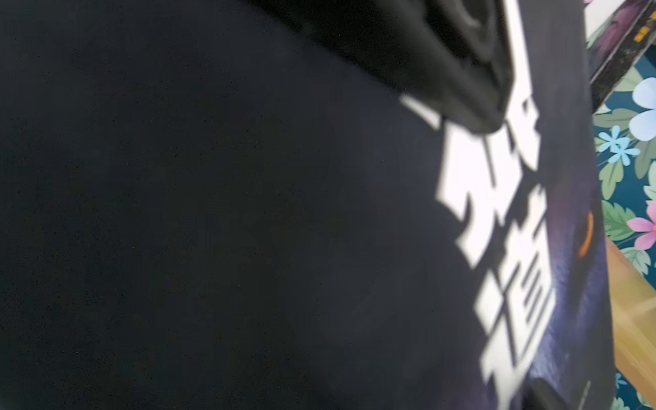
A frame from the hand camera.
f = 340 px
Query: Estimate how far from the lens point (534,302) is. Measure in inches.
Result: 3
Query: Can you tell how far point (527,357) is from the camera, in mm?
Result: 80
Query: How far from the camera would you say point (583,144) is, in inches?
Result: 4
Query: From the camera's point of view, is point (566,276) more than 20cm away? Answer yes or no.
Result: No.
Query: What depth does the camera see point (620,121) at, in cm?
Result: 37
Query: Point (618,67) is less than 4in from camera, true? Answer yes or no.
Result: No.
